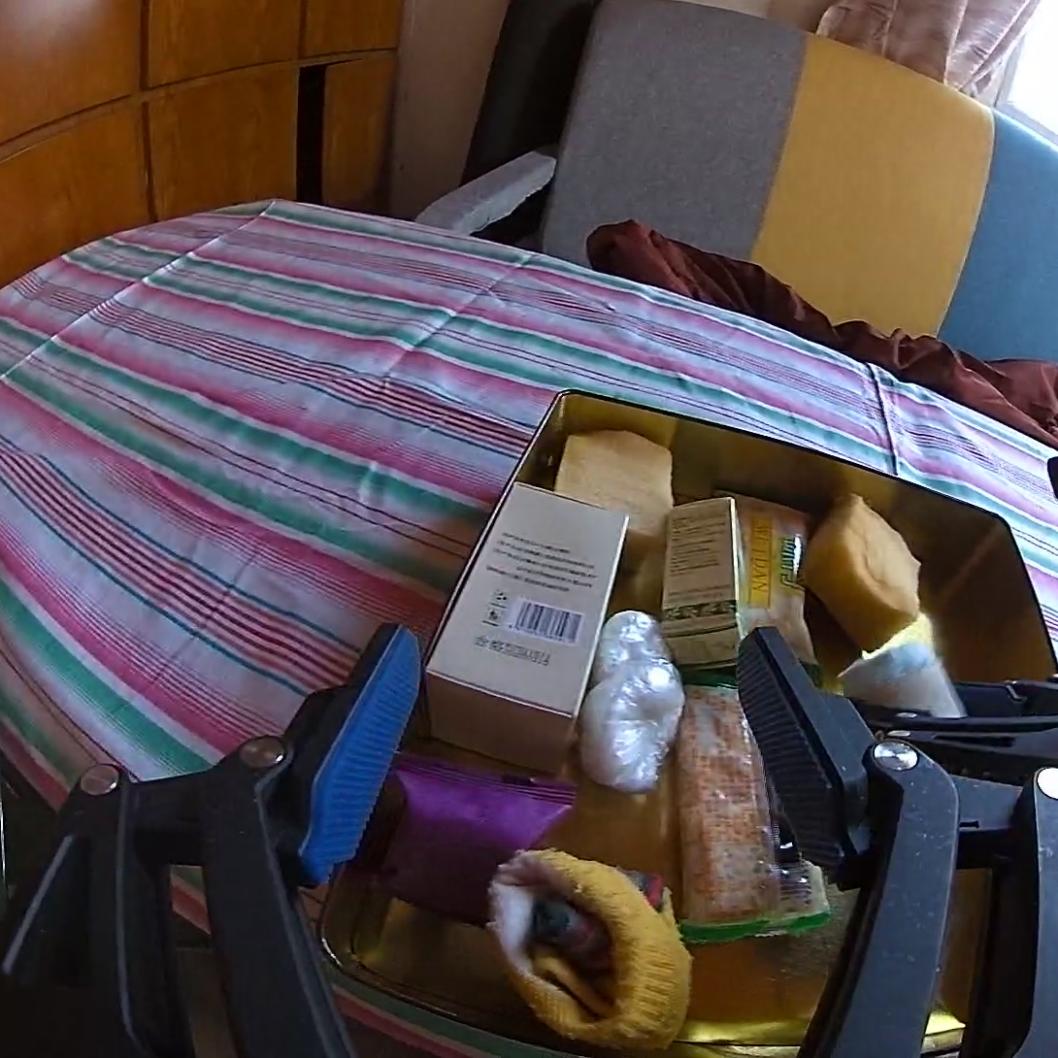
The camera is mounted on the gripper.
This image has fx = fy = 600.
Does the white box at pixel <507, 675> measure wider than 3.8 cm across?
yes

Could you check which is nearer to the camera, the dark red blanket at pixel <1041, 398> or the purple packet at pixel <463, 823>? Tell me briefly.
the purple packet

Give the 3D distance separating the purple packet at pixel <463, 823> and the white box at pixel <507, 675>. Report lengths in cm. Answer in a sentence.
It comes to 5.0 cm.

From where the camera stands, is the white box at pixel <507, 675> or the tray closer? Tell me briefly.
The white box.

